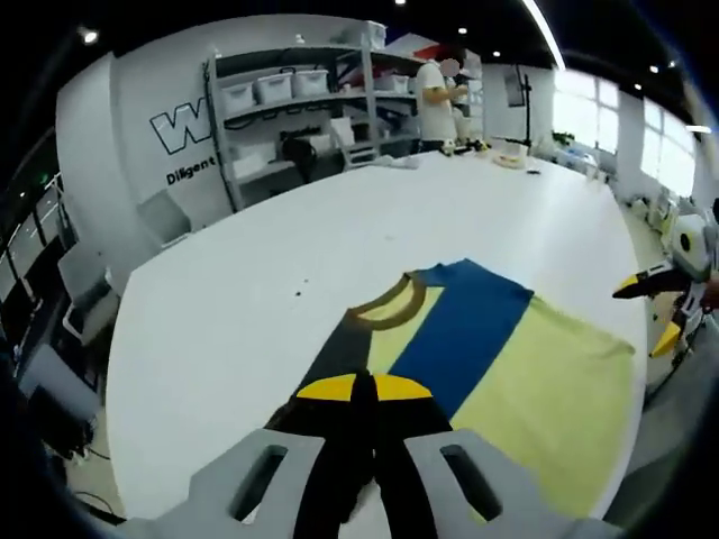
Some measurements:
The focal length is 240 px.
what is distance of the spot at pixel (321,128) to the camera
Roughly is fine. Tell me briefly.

It's about 2.2 m away.

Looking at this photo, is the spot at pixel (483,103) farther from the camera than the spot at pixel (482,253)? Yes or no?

yes

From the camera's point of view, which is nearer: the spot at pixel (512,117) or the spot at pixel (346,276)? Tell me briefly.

The spot at pixel (346,276), it seems.

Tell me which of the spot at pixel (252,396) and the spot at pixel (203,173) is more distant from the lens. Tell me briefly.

I think the spot at pixel (203,173).

